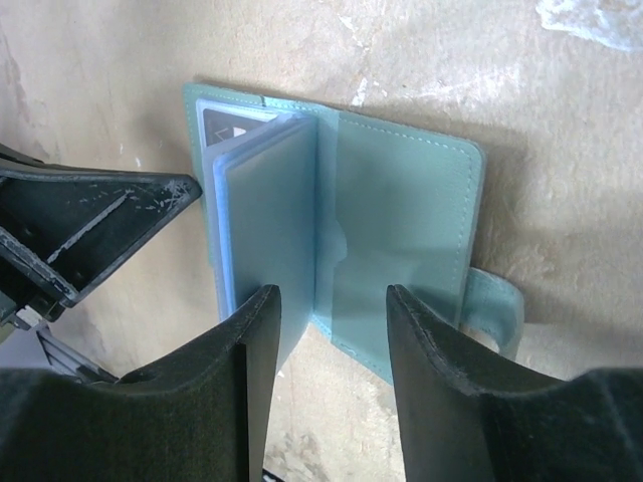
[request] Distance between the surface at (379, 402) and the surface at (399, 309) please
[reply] 0.103 m
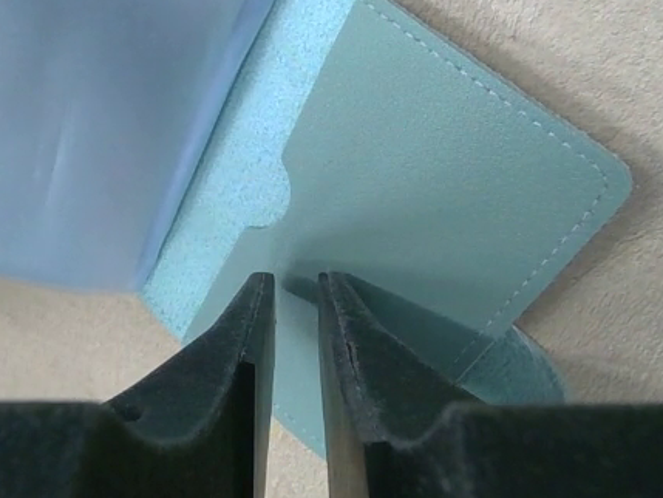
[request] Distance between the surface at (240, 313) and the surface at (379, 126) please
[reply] 0.046 m
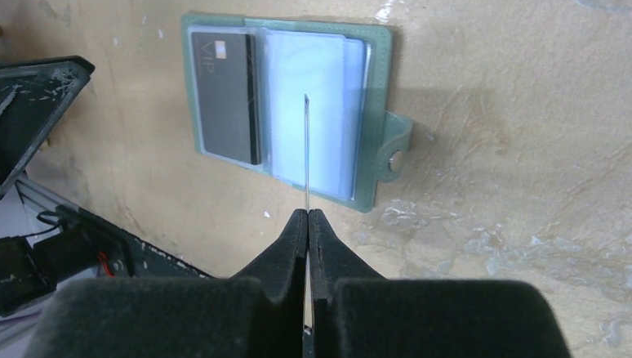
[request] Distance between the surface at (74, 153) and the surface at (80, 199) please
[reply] 0.084 m
